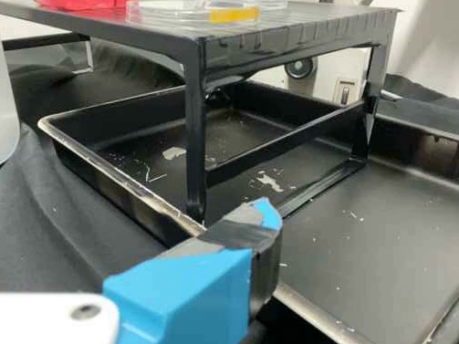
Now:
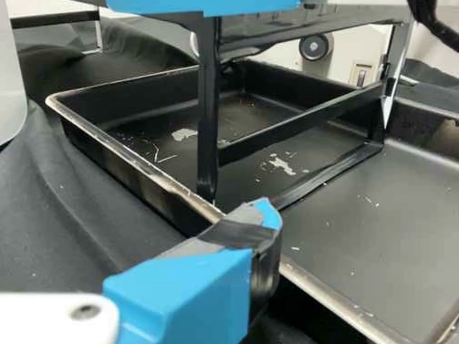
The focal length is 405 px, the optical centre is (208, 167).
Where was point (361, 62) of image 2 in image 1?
[345, 79]
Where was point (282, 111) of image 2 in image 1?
[270, 129]
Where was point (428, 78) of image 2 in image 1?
[410, 92]
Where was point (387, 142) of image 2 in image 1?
[370, 158]
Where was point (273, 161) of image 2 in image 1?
[261, 179]
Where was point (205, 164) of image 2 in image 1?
[194, 185]
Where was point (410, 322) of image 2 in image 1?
[393, 335]
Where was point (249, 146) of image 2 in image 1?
[236, 167]
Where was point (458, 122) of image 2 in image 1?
[437, 138]
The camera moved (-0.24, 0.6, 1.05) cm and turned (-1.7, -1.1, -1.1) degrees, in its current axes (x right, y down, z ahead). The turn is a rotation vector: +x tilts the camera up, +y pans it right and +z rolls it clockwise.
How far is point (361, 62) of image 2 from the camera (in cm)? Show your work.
Same point in image 1: (345, 79)
Lens distortion: small
Without the rotation = (345, 79) rotated by (1.7, 1.1, 1.1) degrees = (357, 68)
Parallax in y = 68 - 62 = 6 px, too small to triangulate
Depth by eye ≈ 54.0 cm
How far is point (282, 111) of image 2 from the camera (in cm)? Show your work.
Same point in image 1: (270, 129)
Lens distortion: small
Without the rotation = (270, 129) rotated by (1.7, 1.1, 1.1) degrees = (279, 118)
Parallax in y = 118 - 111 = 7 px, too small to triangulate
Depth by eye ≈ 51.0 cm
